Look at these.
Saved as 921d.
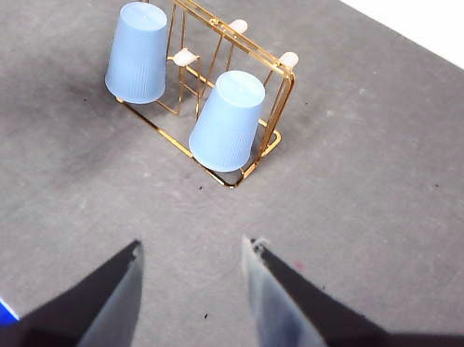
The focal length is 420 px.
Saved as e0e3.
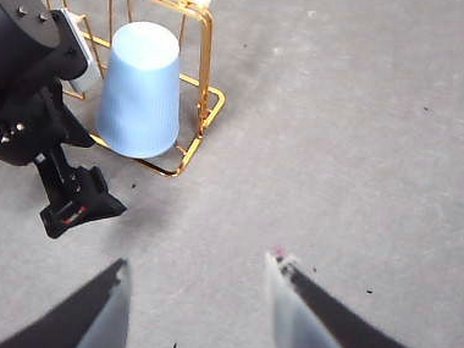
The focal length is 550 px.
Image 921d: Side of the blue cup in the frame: left.
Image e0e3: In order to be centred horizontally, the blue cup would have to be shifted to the right.
